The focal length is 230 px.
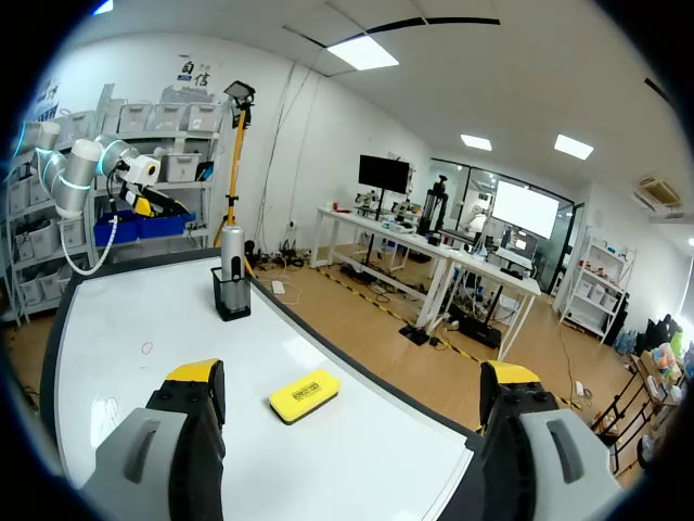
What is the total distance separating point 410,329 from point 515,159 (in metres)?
4.47

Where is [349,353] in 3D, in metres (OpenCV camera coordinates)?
(-0.020, 0.622, 1.542)

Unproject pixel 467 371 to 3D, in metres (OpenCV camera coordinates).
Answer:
(0.898, 0.825, 1.479)

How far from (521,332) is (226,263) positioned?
2948 millimetres

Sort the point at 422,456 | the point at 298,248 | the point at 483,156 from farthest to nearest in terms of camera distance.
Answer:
1. the point at 483,156
2. the point at 298,248
3. the point at 422,456

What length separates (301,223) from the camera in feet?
10.31

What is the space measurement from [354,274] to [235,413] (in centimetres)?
265.7

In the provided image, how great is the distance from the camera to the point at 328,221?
3.45 meters

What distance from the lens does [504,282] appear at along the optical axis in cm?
136.5

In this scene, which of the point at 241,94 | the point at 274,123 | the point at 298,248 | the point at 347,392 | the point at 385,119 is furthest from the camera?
the point at 385,119

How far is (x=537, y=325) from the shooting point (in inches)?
91.36

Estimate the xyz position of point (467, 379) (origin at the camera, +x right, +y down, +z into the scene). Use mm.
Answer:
(864, 851, 1402)

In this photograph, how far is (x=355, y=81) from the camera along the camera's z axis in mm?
2539

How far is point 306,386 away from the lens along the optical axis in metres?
0.30

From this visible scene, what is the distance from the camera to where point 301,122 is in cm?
250.4

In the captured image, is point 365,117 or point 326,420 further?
point 365,117

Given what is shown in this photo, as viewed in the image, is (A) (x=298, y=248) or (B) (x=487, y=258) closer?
(B) (x=487, y=258)

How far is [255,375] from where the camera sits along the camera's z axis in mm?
325

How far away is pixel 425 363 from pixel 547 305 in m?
3.42

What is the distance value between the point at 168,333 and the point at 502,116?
3.90 meters

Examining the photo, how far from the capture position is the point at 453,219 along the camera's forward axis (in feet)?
17.82

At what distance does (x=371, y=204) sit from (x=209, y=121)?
2.45 metres

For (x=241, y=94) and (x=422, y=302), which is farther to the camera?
(x=422, y=302)
